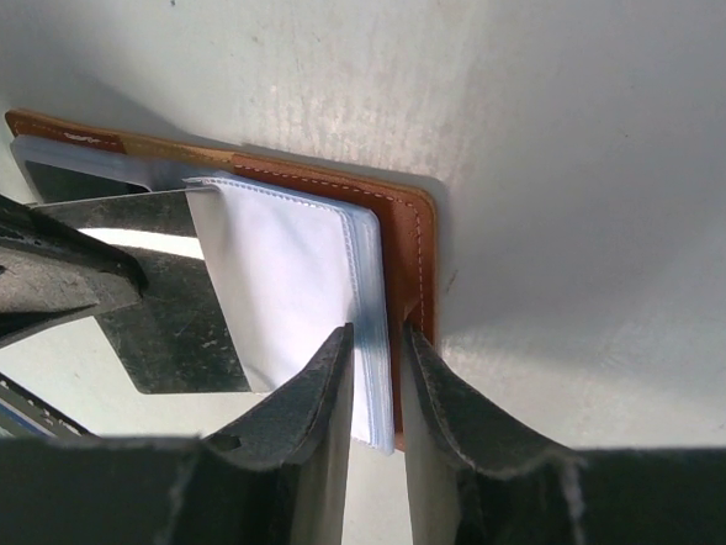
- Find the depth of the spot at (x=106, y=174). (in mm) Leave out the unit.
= 161
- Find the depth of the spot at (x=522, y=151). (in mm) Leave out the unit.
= 103
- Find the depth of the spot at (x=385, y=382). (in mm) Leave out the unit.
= 155
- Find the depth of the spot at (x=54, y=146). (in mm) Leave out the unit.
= 172
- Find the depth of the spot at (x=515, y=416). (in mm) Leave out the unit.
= 151
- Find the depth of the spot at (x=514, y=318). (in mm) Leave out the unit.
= 130
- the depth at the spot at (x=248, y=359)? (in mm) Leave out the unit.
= 187
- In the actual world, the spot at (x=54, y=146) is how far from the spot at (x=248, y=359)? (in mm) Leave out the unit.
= 93
